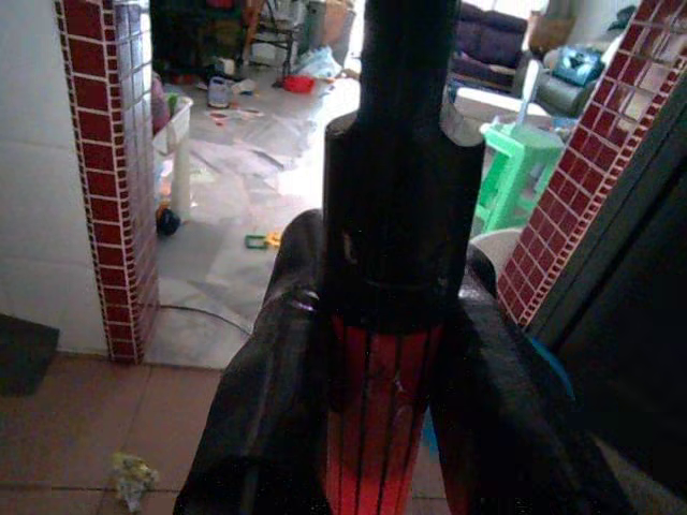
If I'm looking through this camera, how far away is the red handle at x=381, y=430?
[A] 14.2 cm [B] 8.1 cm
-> B
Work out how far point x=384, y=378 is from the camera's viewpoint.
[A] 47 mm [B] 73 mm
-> B
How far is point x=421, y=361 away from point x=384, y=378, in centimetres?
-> 0.7 cm.
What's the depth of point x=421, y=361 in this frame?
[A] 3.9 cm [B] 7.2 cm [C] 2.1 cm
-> B
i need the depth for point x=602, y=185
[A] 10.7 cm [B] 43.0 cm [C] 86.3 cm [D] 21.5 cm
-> C
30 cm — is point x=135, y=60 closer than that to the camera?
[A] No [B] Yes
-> A
